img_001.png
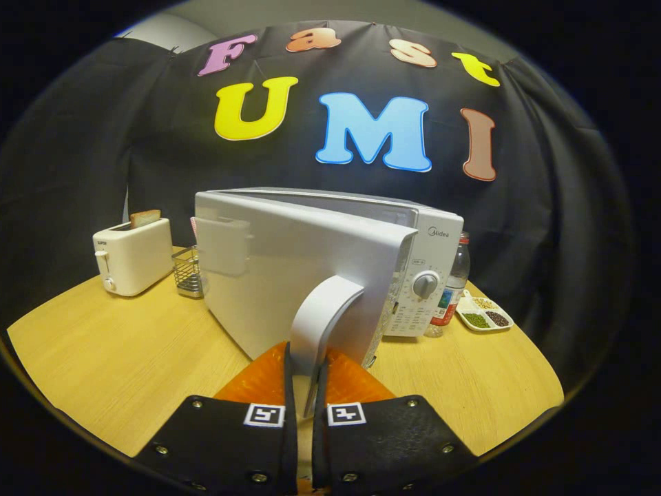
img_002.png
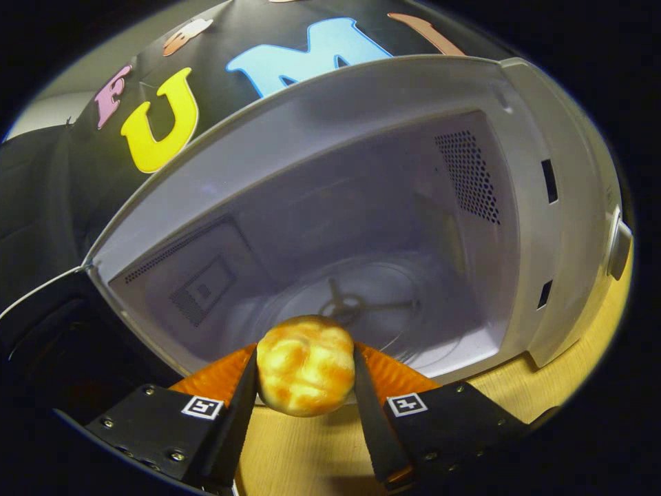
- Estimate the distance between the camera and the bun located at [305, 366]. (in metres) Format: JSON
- {"result_m": 0.103}
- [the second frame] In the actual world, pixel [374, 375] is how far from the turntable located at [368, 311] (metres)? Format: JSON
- {"result_m": 0.130}
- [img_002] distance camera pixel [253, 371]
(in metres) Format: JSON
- {"result_m": 0.098}
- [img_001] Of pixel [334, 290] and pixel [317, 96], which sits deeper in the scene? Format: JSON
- {"result": "pixel [317, 96]"}
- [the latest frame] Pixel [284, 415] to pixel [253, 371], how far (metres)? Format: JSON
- {"result_m": 0.128}
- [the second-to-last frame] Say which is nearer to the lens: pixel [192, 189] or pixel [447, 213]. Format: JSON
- {"result": "pixel [447, 213]"}
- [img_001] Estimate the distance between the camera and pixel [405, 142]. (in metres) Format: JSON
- {"result_m": 0.578}
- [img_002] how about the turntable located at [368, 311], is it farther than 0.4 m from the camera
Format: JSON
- {"result": false}
